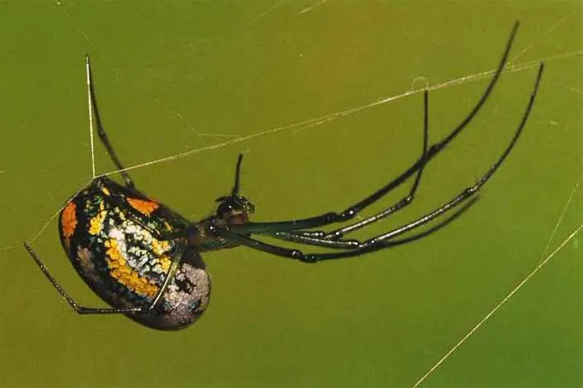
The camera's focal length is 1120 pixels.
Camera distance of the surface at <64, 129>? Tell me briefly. Around 6.0 cm.
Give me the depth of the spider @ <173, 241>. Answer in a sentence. It's 4.8 cm away.
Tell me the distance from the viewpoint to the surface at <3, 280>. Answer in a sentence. The surface at <3, 280> sits about 5.9 cm away.
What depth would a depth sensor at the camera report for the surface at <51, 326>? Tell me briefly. Approximately 6.0 cm.
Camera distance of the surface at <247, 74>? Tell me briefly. Roughly 6.3 cm from the viewpoint.
